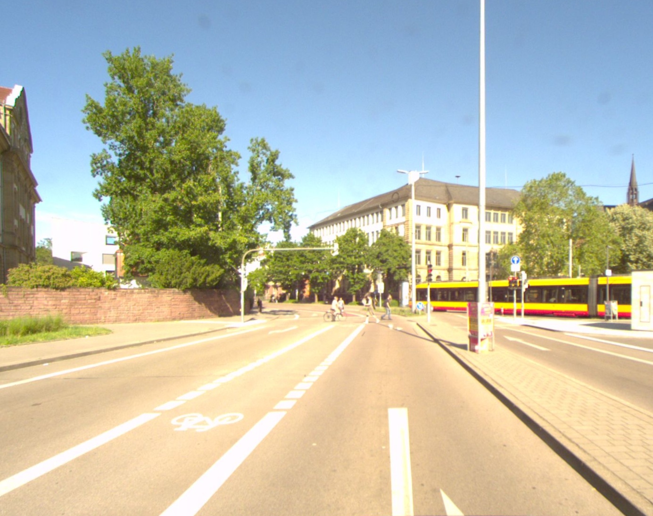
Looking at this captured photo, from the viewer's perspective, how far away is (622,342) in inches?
562

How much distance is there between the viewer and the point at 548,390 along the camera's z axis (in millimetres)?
6275

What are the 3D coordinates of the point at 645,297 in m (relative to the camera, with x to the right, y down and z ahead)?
(14.57, 1.73, 17.54)

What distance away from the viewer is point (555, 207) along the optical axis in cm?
5975

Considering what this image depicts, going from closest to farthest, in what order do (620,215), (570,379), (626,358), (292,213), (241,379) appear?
(570,379) → (241,379) → (626,358) → (292,213) → (620,215)

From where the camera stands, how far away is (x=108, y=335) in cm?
2007

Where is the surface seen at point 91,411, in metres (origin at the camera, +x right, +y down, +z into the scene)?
(-3.67, 2.49, 7.26)

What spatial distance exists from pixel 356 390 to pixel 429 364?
121 inches

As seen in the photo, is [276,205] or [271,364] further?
[276,205]

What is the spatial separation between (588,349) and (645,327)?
7823mm

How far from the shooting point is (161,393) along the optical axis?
837 centimetres

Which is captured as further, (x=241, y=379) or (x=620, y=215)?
(x=620, y=215)

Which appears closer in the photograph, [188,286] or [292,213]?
[188,286]

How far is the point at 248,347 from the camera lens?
16.0 meters

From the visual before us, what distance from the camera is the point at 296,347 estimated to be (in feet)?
50.7

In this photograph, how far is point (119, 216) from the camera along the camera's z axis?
3818 cm

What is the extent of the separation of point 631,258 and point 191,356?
247ft

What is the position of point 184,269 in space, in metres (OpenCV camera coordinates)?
(-9.81, 0.97, 32.64)

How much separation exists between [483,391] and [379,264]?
60.6 metres

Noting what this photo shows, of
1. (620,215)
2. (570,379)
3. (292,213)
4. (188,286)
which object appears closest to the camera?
(570,379)

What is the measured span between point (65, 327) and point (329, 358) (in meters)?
14.6

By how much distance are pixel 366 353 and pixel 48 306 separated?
20.8 metres

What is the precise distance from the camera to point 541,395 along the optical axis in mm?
5965
